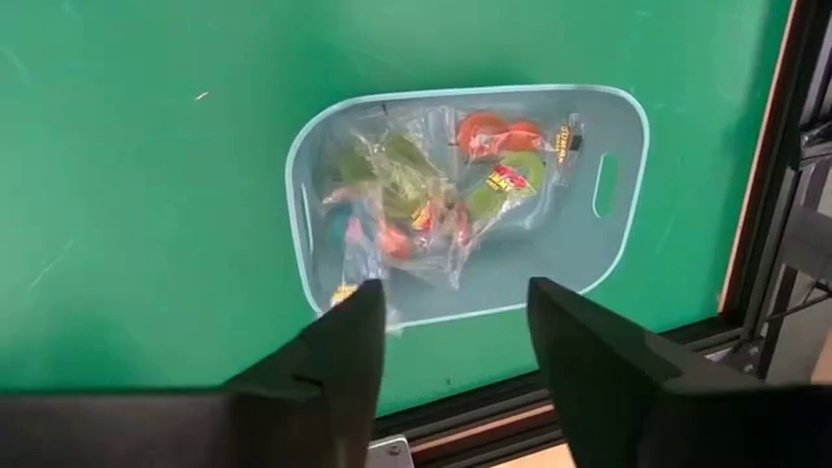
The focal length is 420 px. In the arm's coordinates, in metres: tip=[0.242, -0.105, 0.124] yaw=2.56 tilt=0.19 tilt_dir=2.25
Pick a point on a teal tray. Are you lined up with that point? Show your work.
Teal tray: pixel (622, 247)
Where the gripper would land: (397, 186)
Gap right in the image ~ 0.107 m
Gap up in the image ~ -0.028 m
Image right, in the arm's axes = (cos(yaw), sin(yaw)) = (cos(2.56), sin(2.56)) = (-0.836, 0.549)
Image up, in the arm's axes = (-sin(yaw), cos(yaw)) = (-0.549, -0.836)
Move = gap right * image right + gap up * image up = 0.107 * (-0.836, 0.549) + (-0.028) * (-0.549, -0.836) = (-0.074, 0.082) m
Goal = tip + move = (0.242, -0.105) + (-0.074, 0.082) = (0.168, -0.023) m
Length of the move = sqrt((-0.074)**2 + 0.082**2) = 0.110 m
Lined up (within 0.02 m)? 0.110 >= 0.02, so no
